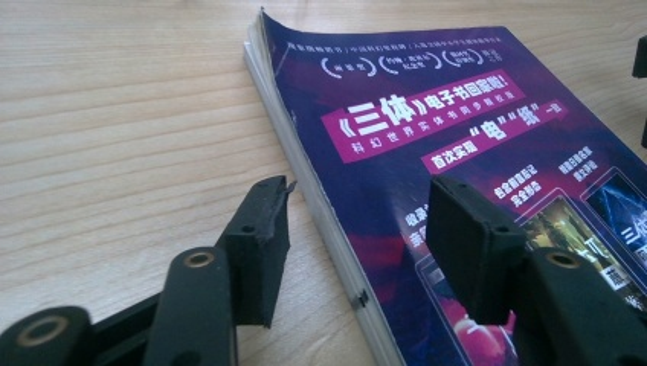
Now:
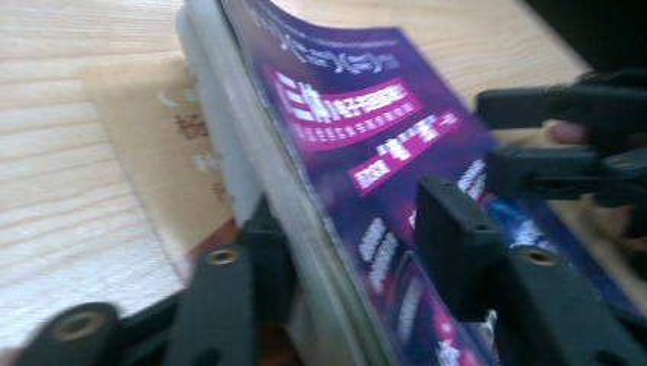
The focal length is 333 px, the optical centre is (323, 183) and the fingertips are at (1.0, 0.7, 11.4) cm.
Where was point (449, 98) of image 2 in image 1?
[556, 89]
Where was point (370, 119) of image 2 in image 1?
[465, 106]
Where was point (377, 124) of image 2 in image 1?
[474, 109]
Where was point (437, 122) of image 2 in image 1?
[541, 110]
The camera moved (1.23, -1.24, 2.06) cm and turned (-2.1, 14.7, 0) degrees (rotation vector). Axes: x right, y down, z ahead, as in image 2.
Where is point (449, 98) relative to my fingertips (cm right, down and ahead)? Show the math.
In image 1: (556, 89)
Lens distortion: small
With the camera's turn undone = (556, 89) rotated by (2.1, -14.7, 0) degrees = (448, 89)
Disparity in y = 89 - 98 = -9 px, too small to triangulate
Depth ≈ 20.5 cm
Right of the camera = (x - centre x) * depth / focal length = (449 - 323) * 20.5 / 333 = 7.8 cm
Down from the camera = (y - centre y) * depth / focal length = (98 - 183) * 20.5 / 333 = -5.2 cm
From the fingertips = (right, down, depth) - fingertips = (7.8, -5.2, 20.5) - (1.0, 0.7, 11.4) = (6.8, -5.9, 9.1) cm
Between the fingers? no
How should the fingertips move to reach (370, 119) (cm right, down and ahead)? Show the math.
In image 1: (465, 106)
Lens distortion: too large to triangulate
Depth ≈ 14.9 cm
Right of the camera = (x - centre x) * depth / focal length = (370 - 323) * 14.9 / 333 = 2.1 cm
Down from the camera = (y - centre y) * depth / focal length = (119 - 183) * 14.9 / 333 = -2.9 cm
From the fingertips = (right, down, depth) - fingertips = (2.1, -2.9, 14.9) - (1.0, 0.7, 11.4) = (1.1, -3.6, 3.5) cm
Between the fingers? no
